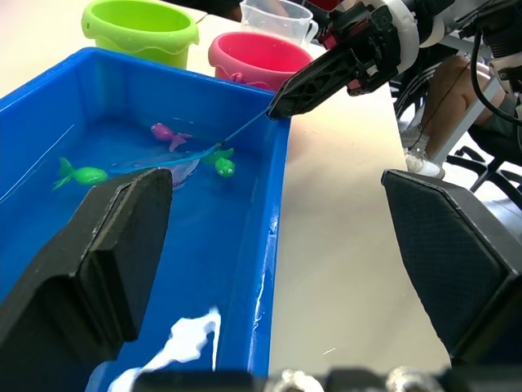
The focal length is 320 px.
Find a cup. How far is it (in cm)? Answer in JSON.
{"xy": [250, 51], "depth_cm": 38.2}
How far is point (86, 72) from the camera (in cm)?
28.0
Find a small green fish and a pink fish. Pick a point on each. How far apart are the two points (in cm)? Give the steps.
Small green fish: at (225, 167), depth ~ 28.9 cm
Pink fish: at (161, 131), depth ~ 31.1 cm
Offset across the image ~ 7.5 cm
Depth offset = 31.1 - 28.9 = 2.2 cm
Total distance = sqrt(offset across the image**2 + depth offset**2) = sqrt(7.5**2 + 2.2**2) = 7.8 cm
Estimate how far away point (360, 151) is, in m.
0.412
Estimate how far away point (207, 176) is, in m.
0.291
